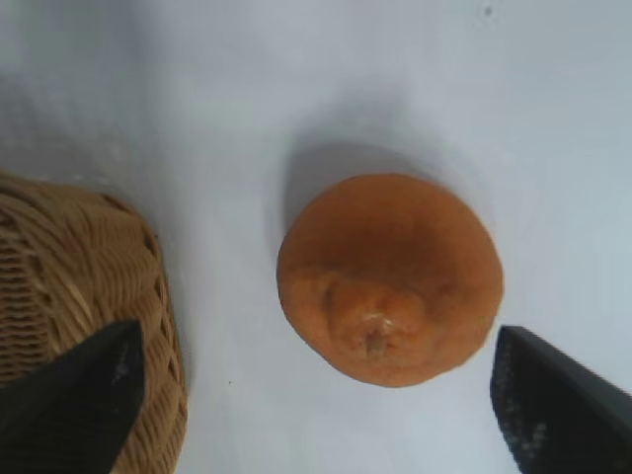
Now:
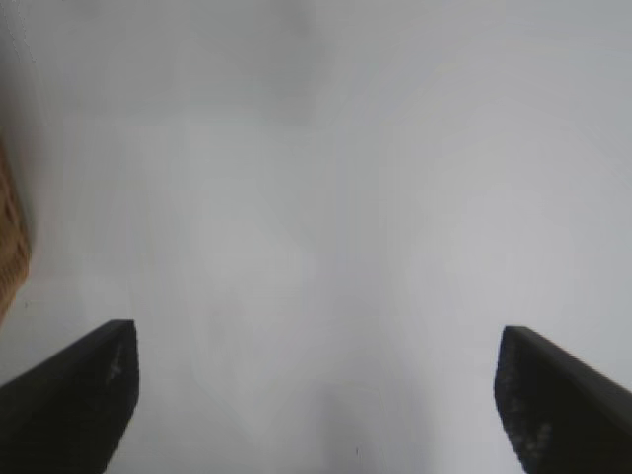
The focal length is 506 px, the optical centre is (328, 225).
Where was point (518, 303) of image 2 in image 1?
out of view
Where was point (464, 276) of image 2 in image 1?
out of view
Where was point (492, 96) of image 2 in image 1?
out of view
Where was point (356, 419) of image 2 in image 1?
out of view
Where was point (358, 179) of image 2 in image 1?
[605, 325]
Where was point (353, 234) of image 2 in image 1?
hidden
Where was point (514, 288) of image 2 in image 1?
out of view
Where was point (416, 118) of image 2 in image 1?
out of view
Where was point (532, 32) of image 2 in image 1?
out of view
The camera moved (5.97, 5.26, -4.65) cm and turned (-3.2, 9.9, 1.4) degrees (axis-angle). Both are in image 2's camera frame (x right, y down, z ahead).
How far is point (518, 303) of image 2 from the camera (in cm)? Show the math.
In image 1: out of view, so can't triangulate
Depth by eye ≈ 30.3 cm
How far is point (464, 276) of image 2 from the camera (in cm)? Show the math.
In image 1: out of view, so can't triangulate
Depth by eye ≈ 29.9 cm
